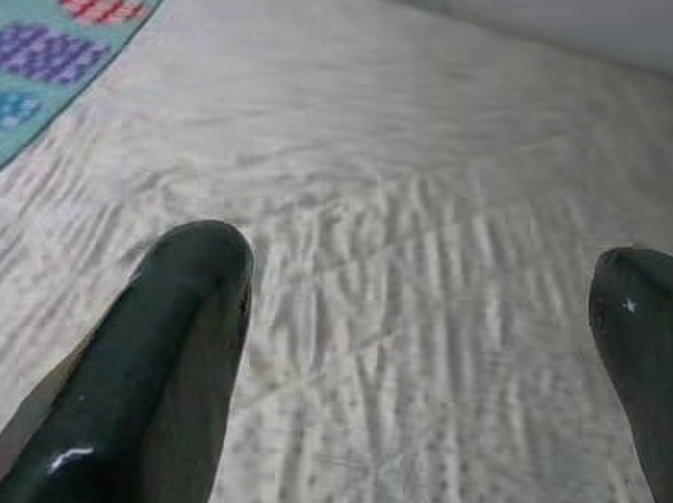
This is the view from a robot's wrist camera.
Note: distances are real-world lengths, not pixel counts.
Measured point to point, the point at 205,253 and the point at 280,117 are 78.8 cm apart.
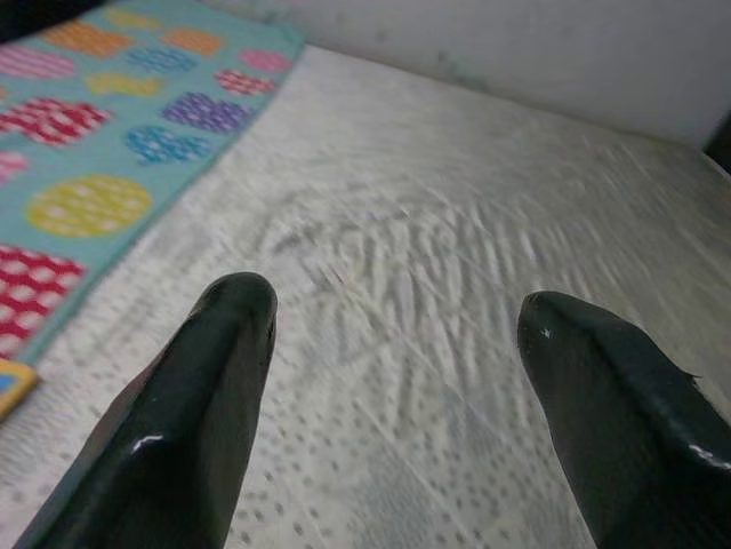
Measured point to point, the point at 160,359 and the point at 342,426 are 36.9 cm apart.
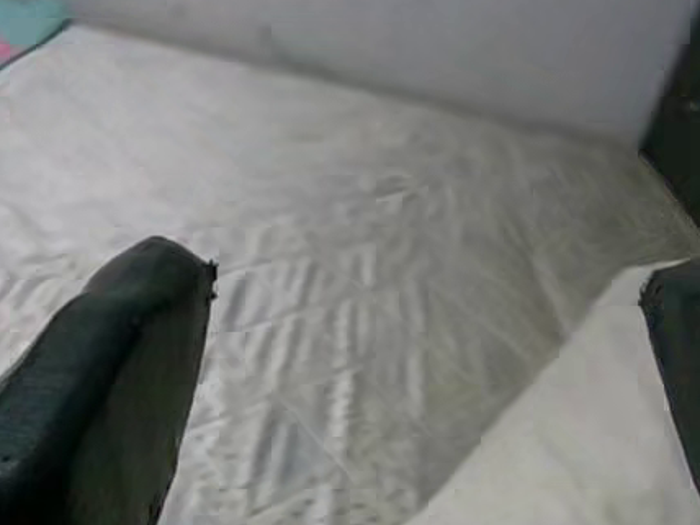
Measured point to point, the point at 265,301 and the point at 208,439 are 19.9 cm apart.
